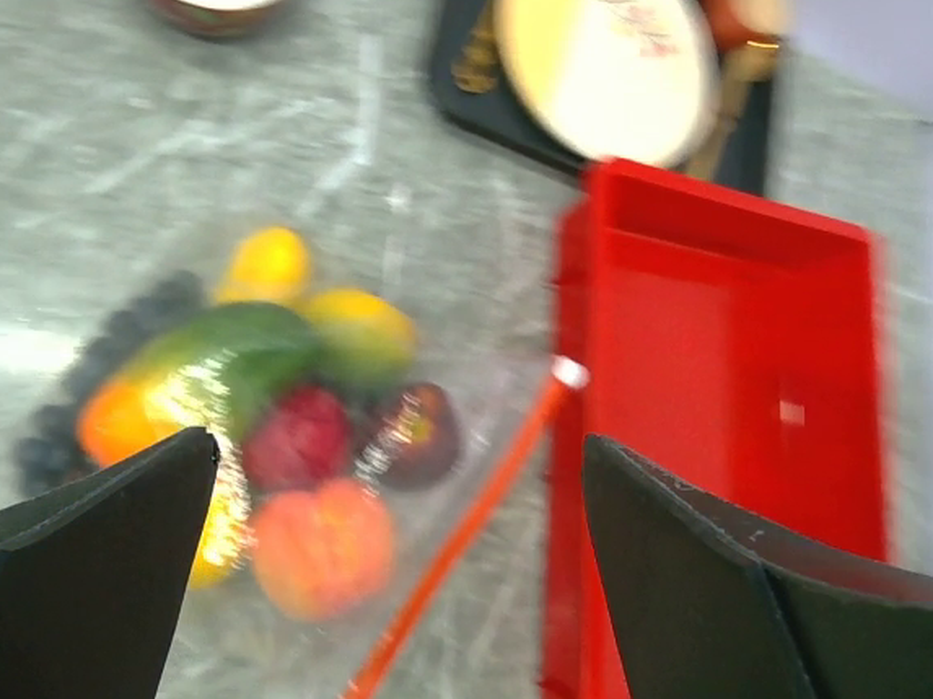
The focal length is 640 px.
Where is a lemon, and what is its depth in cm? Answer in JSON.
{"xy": [271, 268], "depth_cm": 36.5}
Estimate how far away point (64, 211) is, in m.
0.374
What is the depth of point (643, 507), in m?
0.109
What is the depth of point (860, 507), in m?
0.508
